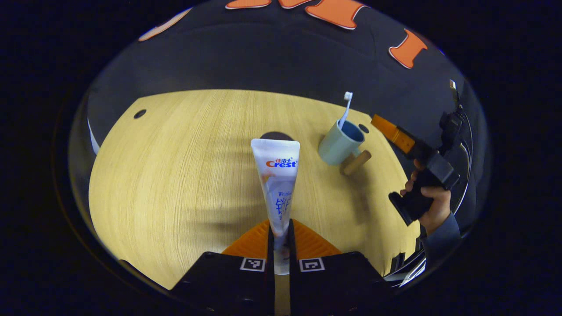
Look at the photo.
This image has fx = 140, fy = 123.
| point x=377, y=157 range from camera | 41.2 cm |
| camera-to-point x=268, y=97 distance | 47.3 cm |
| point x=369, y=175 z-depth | 34.5 cm |
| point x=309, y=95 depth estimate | 51.9 cm |
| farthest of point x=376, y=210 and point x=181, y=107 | point x=181, y=107 |
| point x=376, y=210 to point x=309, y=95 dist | 53.0 cm |
